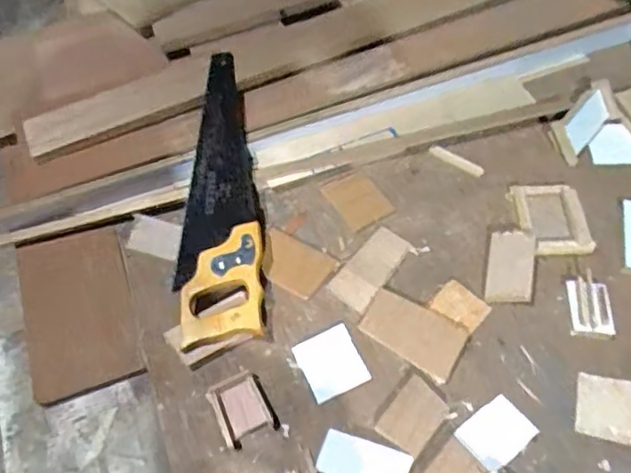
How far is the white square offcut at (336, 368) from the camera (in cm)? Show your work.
Opposite edges: (315, 335), (345, 392)
Real size ~ 7.5 cm
Apparent size = sqrt((345 - 315)**2 + (392 - 335)**2) = 64 px
Focal length ~ 600 px
Distance = focal length * real size / apparent size = 600 * 7.5 / 64 = 70.3 cm
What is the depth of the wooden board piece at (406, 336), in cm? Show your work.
Opposite edges: (368, 307), (457, 360)
Real size ~ 12.0 cm
Apparent size = sqrt((457 - 368)**2 + (360 - 307)**2) = 104 px
Distance = focal length * real size / apparent size = 600 * 12.0 / 104 = 69.2 cm
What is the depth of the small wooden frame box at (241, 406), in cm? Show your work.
Opposite edges: (211, 387), (240, 448)
Real size ~ 7.5 cm
Apparent size = sqrt((240 - 211)**2 + (448 - 387)**2) = 68 px
Distance = focal length * real size / apparent size = 600 * 7.5 / 68 = 66.2 cm
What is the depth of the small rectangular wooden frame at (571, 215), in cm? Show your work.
Opposite edges: (509, 187), (592, 252)
Real size ~ 13.4 cm
Apparent size = sqrt((592 - 509)**2 + (252 - 187)**2) = 105 px
Distance = focal length * real size / apparent size = 600 * 13.4 / 105 = 76.6 cm
